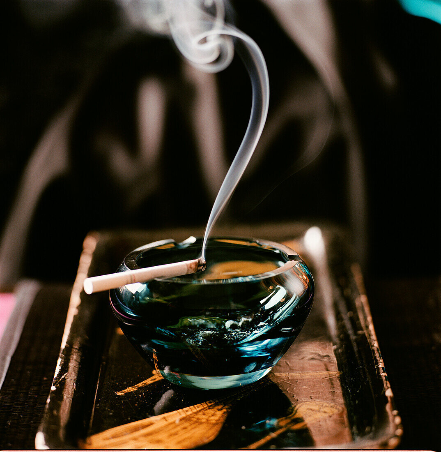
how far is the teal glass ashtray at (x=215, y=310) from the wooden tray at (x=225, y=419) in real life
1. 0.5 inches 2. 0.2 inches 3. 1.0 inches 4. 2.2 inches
4.
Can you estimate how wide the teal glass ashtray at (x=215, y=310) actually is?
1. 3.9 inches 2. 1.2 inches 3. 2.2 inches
1.
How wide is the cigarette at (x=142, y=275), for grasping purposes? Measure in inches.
0.3 inches
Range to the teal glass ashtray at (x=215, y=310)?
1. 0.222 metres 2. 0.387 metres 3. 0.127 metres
2.
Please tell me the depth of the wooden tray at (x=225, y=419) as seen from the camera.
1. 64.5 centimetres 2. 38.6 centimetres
2.
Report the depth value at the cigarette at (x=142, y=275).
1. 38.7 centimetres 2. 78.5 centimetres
1.
